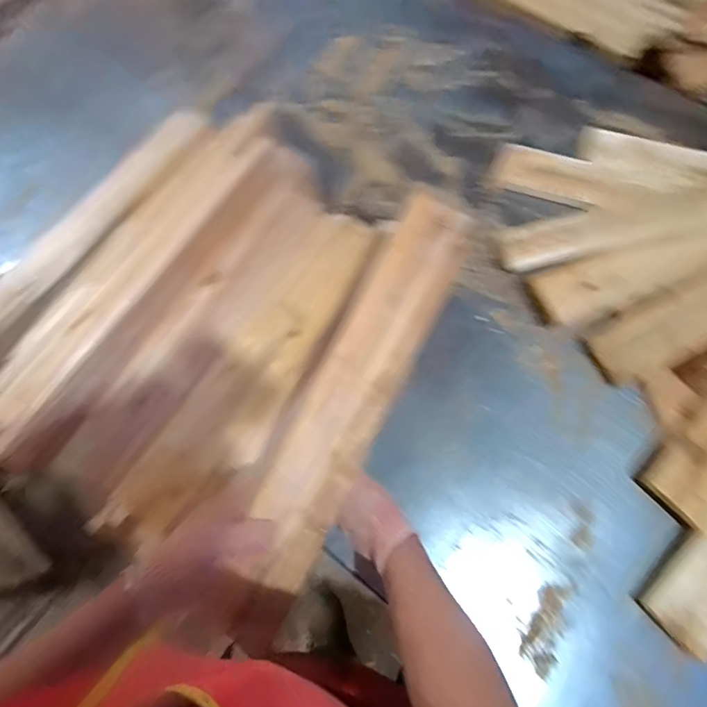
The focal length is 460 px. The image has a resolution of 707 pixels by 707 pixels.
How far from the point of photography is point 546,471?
0.64m

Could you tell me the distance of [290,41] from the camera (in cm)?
98.0

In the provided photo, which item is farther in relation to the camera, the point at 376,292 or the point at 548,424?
the point at 548,424

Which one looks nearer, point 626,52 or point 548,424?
point 548,424

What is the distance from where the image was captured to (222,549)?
43.1 centimetres

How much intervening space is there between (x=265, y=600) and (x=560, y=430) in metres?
0.45

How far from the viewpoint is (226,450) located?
0.58 m

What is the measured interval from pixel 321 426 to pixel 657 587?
0.48m

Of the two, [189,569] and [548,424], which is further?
[548,424]

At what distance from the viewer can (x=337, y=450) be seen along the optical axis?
0.46 m

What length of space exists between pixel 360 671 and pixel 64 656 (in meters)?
0.50

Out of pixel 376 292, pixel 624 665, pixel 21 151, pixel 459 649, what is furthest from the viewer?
pixel 21 151

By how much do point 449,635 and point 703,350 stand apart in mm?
540

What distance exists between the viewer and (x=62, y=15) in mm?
1070

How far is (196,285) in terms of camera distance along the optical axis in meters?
0.65

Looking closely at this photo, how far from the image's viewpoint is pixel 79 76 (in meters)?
0.99

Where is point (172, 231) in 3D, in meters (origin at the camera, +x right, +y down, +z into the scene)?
(-0.242, -0.163, 0.616)

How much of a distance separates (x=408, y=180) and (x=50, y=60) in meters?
0.84

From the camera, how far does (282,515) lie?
44.8 cm

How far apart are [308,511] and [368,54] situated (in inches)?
34.83

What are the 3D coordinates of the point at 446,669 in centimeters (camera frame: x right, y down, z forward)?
(8.0, 27.2, 39.5)

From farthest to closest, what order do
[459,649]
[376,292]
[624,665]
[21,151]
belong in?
1. [21,151]
2. [624,665]
3. [376,292]
4. [459,649]

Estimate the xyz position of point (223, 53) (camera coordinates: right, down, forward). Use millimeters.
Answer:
(-277, -639, 979)
